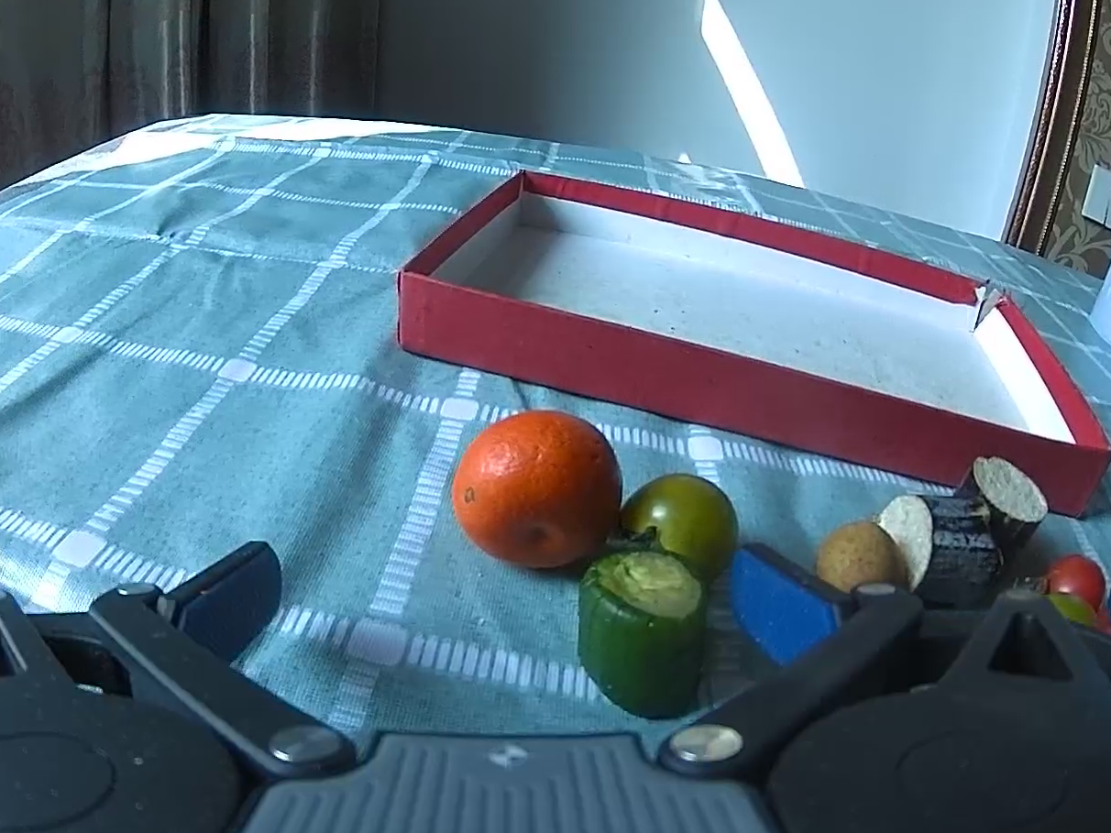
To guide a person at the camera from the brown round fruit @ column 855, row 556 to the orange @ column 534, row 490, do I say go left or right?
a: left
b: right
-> a
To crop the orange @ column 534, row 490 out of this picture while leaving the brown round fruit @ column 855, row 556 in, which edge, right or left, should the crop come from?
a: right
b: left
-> b
